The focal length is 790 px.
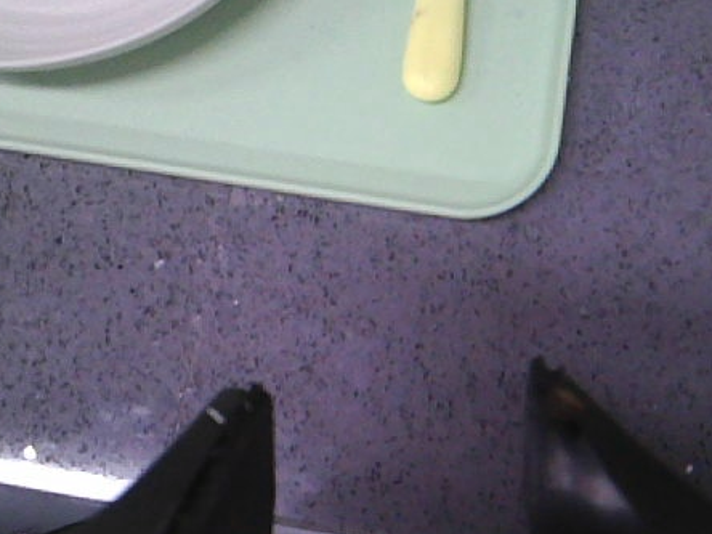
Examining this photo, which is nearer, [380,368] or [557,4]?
[380,368]

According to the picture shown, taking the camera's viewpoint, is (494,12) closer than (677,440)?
No

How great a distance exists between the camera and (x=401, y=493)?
277 millimetres

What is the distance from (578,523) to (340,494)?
0.197 meters

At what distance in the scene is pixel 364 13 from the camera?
315 millimetres

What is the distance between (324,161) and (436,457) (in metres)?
0.116

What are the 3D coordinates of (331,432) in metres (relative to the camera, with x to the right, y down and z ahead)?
(-0.009, 0.058, 0.283)

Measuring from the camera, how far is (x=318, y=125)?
306 millimetres

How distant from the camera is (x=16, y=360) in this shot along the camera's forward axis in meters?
0.294

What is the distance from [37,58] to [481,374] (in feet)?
0.667

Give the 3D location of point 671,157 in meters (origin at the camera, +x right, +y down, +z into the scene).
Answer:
(0.120, -0.042, 0.297)

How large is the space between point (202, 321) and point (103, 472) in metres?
0.061

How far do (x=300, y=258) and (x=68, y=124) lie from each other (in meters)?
0.106

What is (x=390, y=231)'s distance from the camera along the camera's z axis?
0.297 m

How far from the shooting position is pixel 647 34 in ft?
1.011

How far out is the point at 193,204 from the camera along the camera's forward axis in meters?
0.303

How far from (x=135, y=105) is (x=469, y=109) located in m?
0.131

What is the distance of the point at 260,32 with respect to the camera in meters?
0.315

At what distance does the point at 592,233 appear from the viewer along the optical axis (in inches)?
11.51

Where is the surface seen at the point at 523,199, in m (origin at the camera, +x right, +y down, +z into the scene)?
(0.063, -0.025, 0.296)
